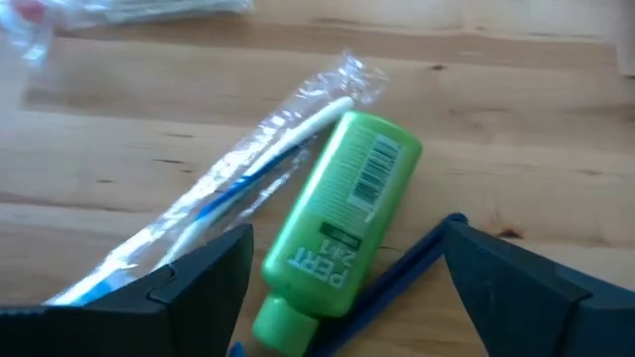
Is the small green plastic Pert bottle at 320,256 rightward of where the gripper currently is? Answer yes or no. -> no
